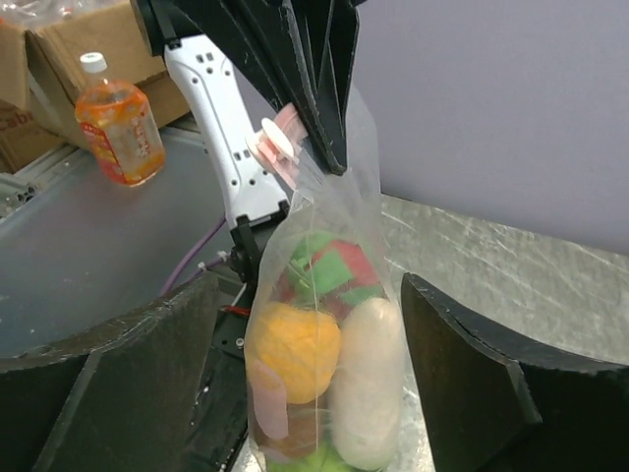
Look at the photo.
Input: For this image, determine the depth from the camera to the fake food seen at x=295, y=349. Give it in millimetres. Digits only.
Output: 217
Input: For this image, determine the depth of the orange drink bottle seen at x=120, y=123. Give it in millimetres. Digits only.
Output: 586
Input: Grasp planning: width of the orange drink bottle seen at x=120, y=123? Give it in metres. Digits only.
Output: 0.110
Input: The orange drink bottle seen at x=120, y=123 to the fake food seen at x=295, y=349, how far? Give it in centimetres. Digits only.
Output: 52.6
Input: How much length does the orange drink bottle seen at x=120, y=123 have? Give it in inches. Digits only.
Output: 8.2
